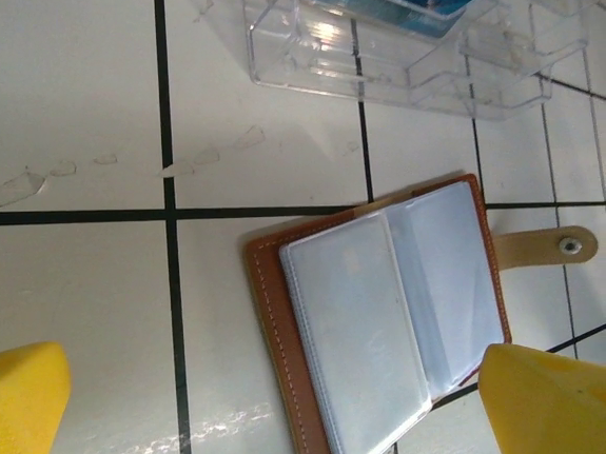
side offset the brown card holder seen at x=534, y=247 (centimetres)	right 15
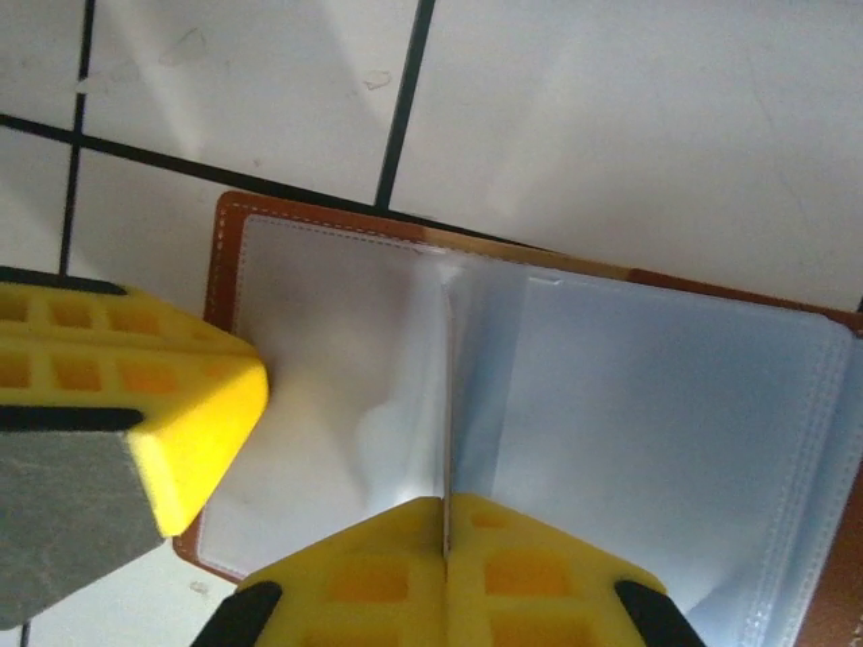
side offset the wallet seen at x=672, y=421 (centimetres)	right 4
